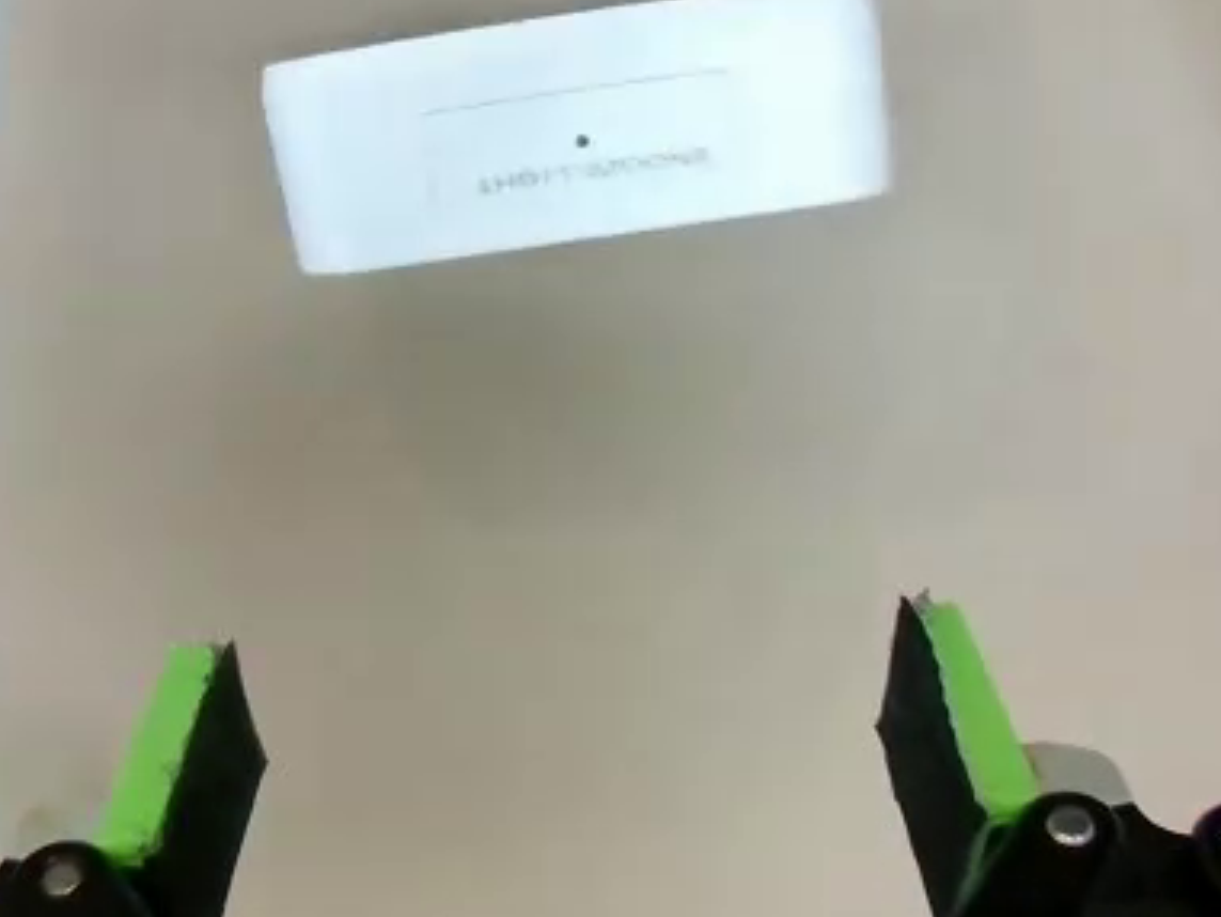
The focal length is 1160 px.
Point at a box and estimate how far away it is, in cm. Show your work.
Location: (575, 126)
Edges: (276, 171), (882, 83)
Apparent size = √((882 - 276)² + (171 - 83)²) = 612 px
Real size ≈ 13.4 cm
Depth = focal length × real size / apparent size = 1160 × 13.4 / 612 = 25.4 cm
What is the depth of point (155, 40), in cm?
31.9
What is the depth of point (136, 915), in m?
0.087
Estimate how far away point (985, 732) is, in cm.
10.6
